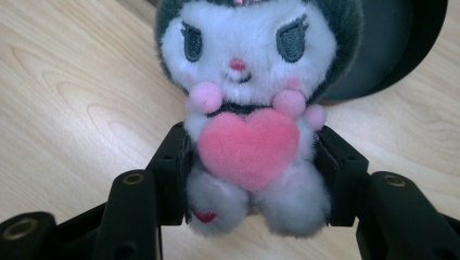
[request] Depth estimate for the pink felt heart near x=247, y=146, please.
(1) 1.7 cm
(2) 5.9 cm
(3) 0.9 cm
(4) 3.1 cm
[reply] (2)
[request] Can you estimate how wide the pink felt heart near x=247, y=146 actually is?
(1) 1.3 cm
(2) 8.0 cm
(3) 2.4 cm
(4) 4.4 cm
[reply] (3)
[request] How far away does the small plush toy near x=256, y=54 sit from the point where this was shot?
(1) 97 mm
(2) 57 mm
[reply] (2)
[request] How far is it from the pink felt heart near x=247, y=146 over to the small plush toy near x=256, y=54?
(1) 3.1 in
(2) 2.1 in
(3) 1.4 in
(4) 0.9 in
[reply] (4)
